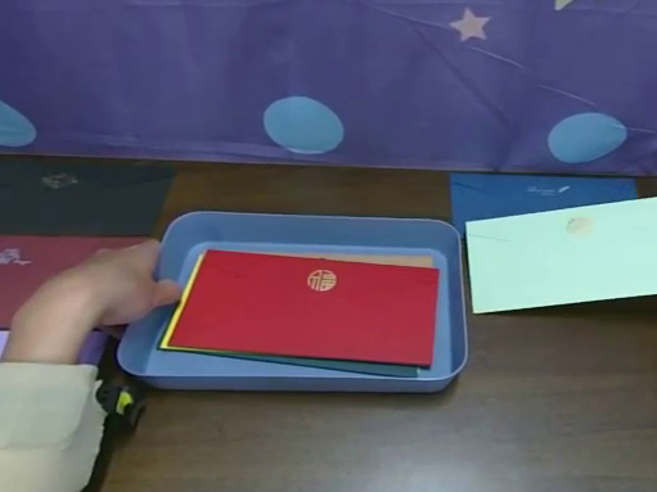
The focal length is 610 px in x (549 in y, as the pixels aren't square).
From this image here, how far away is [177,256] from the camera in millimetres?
587

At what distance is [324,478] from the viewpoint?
472mm

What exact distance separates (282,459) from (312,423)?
35mm

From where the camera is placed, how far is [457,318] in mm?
549

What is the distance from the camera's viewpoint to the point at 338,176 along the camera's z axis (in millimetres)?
716

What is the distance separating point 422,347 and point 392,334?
0.029m

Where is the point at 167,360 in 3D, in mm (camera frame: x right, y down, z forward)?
(-126, 101, 531)

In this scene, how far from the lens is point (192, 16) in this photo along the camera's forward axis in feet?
1.844

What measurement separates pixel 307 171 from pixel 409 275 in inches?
8.40

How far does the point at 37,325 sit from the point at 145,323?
4.21 inches

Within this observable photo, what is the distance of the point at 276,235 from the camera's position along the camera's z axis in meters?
0.601

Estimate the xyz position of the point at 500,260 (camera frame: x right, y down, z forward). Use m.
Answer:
(0.164, 0.016, 0.575)

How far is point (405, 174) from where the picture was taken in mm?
705

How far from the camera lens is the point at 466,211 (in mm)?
639

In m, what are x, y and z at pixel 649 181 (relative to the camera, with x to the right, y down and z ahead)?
(0.410, -0.091, 0.727)

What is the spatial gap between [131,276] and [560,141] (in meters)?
0.447

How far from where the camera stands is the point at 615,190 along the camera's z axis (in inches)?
26.59

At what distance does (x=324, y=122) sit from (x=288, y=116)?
0.038 meters
